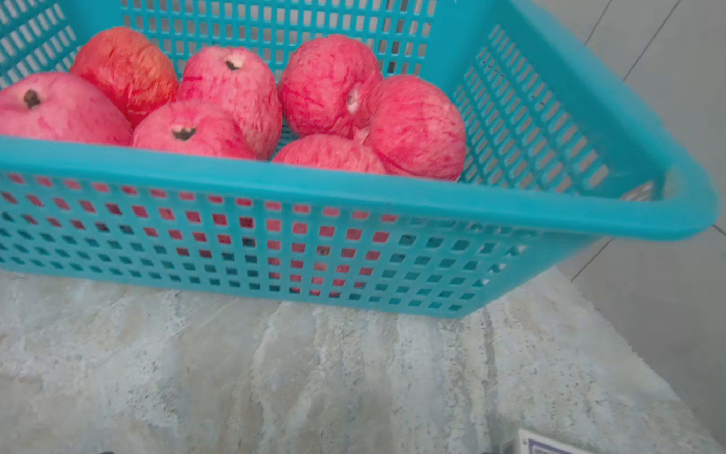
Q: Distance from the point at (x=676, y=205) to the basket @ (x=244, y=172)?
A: 0.14 m
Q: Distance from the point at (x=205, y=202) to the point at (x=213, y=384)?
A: 0.09 m
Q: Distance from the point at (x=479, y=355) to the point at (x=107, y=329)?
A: 0.20 m
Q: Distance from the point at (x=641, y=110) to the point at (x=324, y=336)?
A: 0.17 m
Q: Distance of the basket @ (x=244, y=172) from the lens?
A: Estimated at 0.11 m.
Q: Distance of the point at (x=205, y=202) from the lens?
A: Close to 0.13 m.
